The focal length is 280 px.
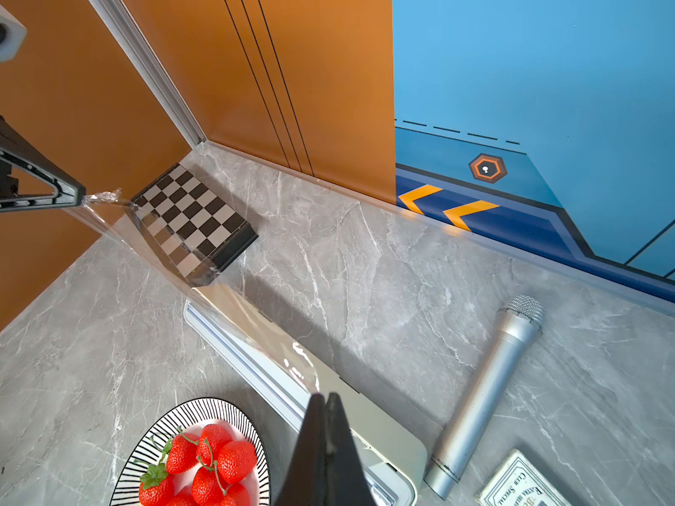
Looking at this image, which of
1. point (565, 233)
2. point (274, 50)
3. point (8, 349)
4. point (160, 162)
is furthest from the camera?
point (160, 162)

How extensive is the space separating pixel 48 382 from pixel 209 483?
39.3 cm

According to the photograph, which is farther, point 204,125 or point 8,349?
point 204,125

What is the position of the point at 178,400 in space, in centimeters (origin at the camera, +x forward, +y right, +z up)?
(42.0, -24.0, -20.7)

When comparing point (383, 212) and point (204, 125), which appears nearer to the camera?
point (383, 212)

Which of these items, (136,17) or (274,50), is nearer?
(274,50)

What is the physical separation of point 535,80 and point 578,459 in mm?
370

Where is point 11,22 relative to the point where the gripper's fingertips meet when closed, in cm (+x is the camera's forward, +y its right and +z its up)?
(8.0, -21.4, 19.2)

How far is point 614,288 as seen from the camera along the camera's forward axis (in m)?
0.40

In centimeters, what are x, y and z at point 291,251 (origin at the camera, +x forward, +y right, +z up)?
(52.4, -8.7, 0.3)

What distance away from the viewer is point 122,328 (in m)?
0.51

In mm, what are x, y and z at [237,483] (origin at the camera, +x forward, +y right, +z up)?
(335, -120, -255)

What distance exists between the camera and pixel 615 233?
37.1 cm

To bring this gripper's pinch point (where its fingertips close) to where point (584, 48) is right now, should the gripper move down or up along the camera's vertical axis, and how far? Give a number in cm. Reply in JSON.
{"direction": "up", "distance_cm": 21.8}

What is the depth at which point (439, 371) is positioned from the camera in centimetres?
38.1

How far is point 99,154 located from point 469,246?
0.80 meters

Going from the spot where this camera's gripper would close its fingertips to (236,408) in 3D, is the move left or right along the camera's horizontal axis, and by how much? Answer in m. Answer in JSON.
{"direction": "left", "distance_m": 0.126}

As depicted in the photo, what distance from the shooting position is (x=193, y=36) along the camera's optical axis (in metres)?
0.52

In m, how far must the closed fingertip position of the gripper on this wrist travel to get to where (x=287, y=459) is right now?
0.33

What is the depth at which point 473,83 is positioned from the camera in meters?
0.33

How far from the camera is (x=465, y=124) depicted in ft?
1.21

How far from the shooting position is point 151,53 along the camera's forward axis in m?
0.62

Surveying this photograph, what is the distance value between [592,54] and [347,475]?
36.3 centimetres

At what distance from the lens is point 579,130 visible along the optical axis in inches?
12.13

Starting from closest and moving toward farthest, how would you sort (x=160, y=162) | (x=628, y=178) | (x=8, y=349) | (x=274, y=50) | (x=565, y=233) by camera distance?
(x=628, y=178)
(x=565, y=233)
(x=274, y=50)
(x=8, y=349)
(x=160, y=162)

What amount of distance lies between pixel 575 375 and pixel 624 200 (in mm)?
197

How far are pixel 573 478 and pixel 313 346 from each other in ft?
1.04
